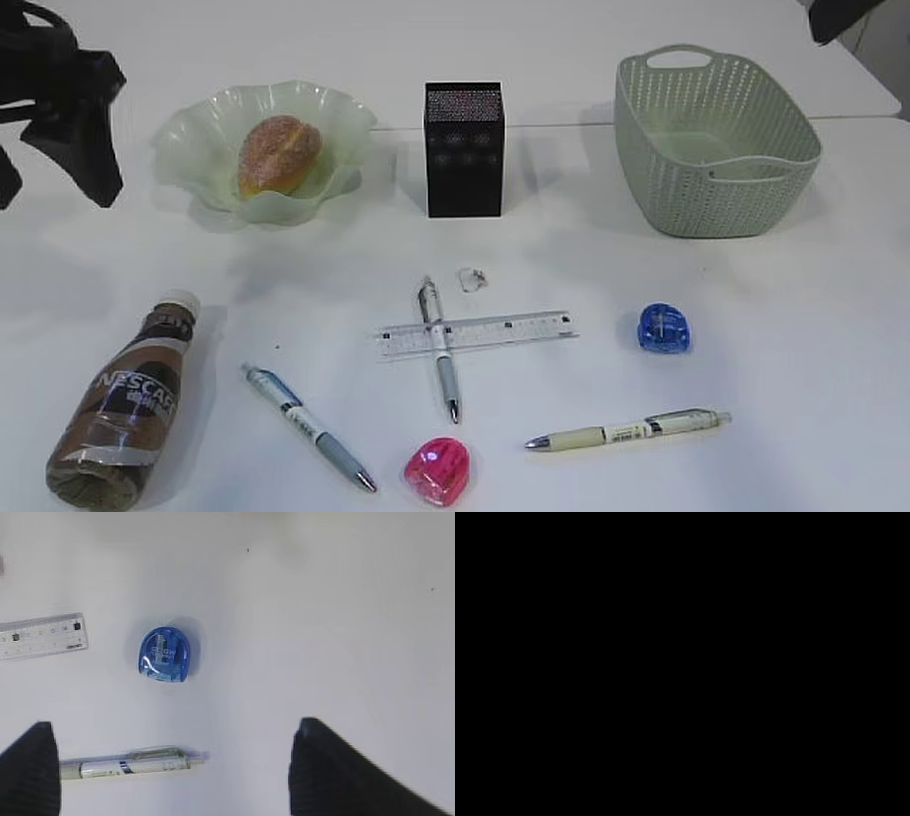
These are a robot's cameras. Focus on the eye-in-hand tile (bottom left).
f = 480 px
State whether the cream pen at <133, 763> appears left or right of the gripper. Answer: left
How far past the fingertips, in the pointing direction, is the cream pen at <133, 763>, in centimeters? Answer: about 19.1 centimeters
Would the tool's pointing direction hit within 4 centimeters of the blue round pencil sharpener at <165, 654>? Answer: no
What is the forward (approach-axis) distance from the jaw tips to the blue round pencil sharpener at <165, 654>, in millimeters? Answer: about 212 millimeters
